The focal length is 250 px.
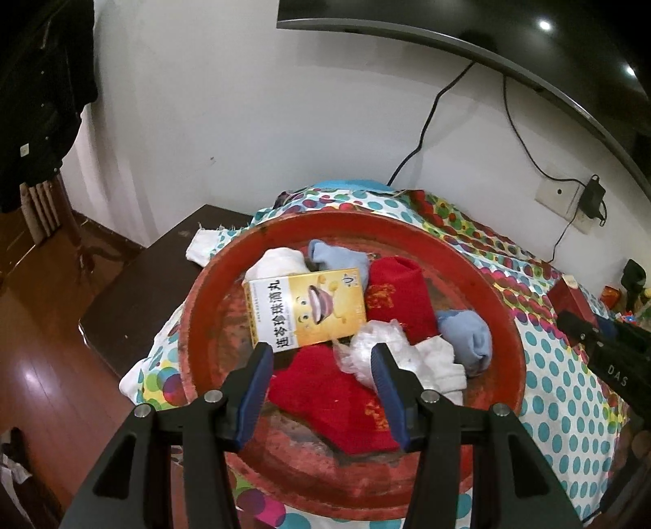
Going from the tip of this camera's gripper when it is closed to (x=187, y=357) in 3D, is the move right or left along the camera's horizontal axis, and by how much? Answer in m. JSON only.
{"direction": "left", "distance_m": 0.094}

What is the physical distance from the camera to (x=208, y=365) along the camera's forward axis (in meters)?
0.185

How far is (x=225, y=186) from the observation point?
59.6cm

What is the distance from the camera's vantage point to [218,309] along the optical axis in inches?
8.93

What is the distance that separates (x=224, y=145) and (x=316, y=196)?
0.335 m

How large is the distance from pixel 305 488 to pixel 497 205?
0.515m

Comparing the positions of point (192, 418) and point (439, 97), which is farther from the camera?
point (439, 97)

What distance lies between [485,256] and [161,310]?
0.569m

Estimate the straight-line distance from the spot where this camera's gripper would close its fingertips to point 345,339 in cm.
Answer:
5.7

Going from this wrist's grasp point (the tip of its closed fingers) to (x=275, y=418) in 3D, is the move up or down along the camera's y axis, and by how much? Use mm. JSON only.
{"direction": "down", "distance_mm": 70}

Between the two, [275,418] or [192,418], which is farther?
[275,418]

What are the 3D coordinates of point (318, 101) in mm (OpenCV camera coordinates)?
(-4, -339, 382)

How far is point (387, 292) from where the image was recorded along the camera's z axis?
21.3cm

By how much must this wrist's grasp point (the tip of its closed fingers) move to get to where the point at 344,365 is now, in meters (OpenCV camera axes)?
(0.015, 0.017, 0.014)

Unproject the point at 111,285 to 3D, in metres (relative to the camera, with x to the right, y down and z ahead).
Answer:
(-0.459, 0.010, 0.402)

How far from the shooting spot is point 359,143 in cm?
41.4

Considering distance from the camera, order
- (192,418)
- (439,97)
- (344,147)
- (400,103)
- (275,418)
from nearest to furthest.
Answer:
(192,418) < (275,418) < (439,97) < (400,103) < (344,147)

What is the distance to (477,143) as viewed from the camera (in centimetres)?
32.3

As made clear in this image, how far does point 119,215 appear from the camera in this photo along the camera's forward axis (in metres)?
0.946

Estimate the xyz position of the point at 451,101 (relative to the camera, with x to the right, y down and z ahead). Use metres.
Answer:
(0.219, -0.303, 0.296)

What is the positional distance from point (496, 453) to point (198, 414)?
0.294ft

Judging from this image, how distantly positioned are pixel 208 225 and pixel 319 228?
39.1 cm

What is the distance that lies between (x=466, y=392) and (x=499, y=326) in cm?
8.8

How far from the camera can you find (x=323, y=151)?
44.9 cm

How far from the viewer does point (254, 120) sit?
44.7cm

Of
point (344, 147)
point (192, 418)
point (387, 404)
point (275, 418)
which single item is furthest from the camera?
point (344, 147)

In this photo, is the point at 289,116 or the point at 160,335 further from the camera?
the point at 289,116
